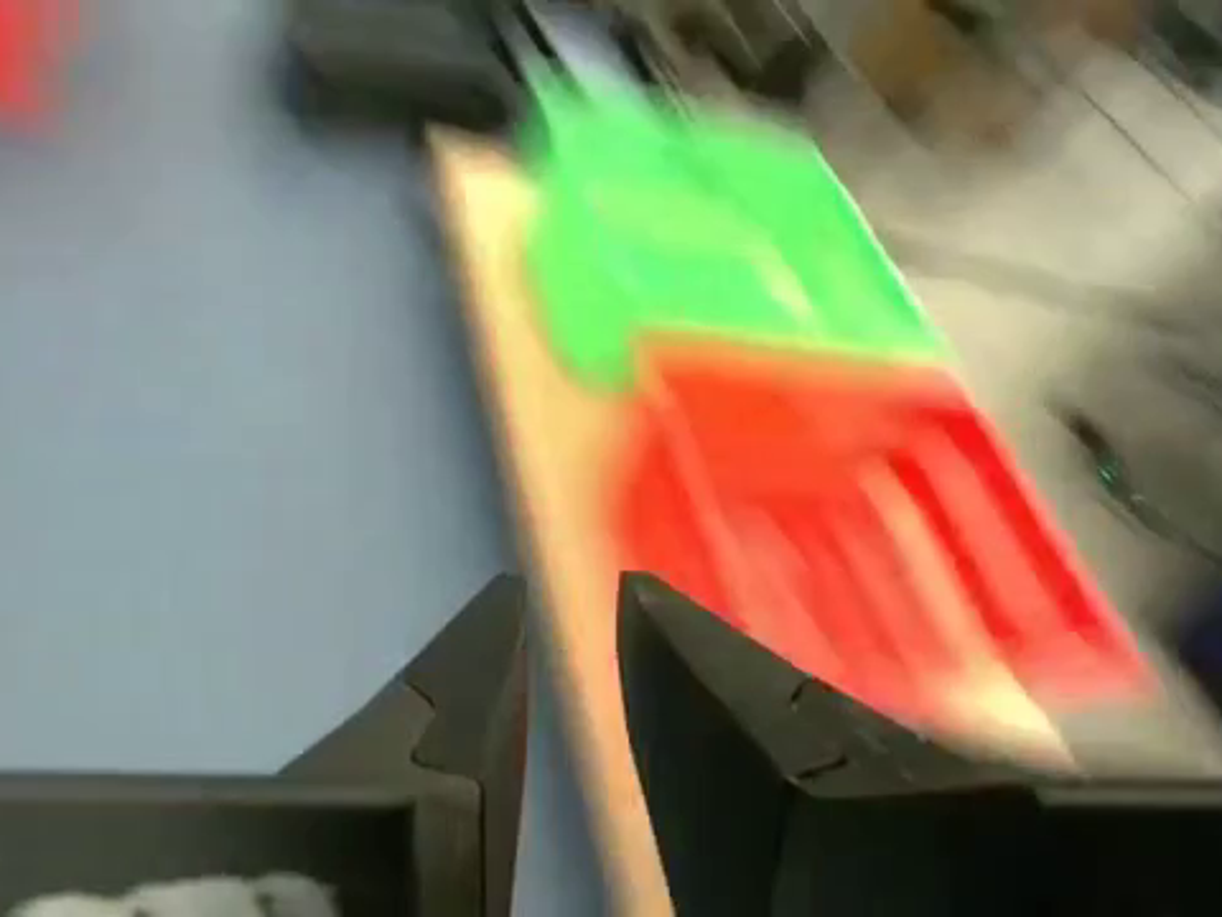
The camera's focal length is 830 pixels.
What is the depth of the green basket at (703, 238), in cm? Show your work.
True span ≈ 14.3 cm
Edge pixels: (530, 233), (869, 233)
Span in the image = 869 − 530 = 339 px
Distance = focal length × true span ÷ span in the image = 830 × 14.3 ÷ 339 = 35.0 cm
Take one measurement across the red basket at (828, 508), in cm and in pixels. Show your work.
True span ≈ 15.2 cm
Edge pixels: (616, 513), (1069, 559)
Span in the image = √((1069 − 616)² + (559 − 513)²) = 455 px
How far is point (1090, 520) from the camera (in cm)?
208.3
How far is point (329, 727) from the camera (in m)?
0.25
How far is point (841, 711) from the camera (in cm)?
6.8
